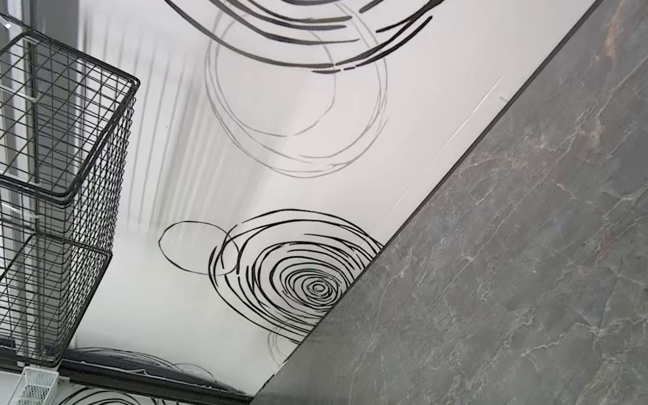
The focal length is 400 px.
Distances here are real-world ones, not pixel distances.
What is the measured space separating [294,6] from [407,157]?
0.618 ft

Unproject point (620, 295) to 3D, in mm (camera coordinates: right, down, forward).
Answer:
(175, 51, 210)

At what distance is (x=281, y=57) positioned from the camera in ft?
1.42

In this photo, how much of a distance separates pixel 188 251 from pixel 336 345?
26.4 centimetres

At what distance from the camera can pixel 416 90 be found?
42.9cm

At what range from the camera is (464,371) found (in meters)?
0.31

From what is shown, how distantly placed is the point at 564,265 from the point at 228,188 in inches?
16.39

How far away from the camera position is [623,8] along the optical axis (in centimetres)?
29.3

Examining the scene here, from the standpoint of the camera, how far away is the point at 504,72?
1.317 ft

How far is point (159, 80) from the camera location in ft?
1.52

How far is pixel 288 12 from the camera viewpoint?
403 mm

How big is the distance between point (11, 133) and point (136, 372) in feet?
1.90

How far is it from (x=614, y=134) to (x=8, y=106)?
20.77 inches

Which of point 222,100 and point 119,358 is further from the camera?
point 119,358

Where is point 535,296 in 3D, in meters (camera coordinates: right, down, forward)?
(0.153, 0.063, 0.267)

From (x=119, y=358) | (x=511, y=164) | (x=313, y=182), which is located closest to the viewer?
(x=511, y=164)

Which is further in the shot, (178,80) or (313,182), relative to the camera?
(313,182)

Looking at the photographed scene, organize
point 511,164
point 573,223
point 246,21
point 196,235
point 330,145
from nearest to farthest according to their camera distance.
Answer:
point 573,223
point 511,164
point 246,21
point 330,145
point 196,235

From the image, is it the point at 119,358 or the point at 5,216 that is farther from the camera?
the point at 119,358

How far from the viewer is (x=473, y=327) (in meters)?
0.31

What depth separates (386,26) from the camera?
397 millimetres

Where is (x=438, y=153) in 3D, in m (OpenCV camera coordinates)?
(0.137, -0.052, 0.472)

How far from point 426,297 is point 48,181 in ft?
1.45
